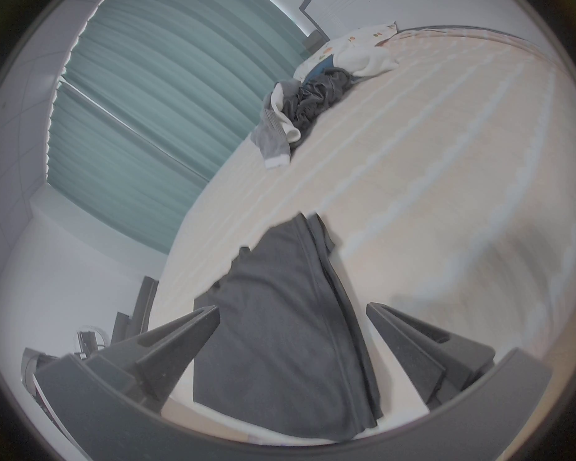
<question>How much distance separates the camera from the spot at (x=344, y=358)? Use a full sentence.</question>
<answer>From the viewpoint of this photo, the spot at (x=344, y=358) is 0.103m away.</answer>
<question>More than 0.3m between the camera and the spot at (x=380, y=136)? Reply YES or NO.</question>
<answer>NO.</answer>
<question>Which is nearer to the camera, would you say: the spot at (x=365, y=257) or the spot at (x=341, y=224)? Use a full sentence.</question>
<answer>Comparing how far the spot at (x=365, y=257) and the spot at (x=341, y=224) are from the camera, the nearer is the spot at (x=365, y=257).</answer>
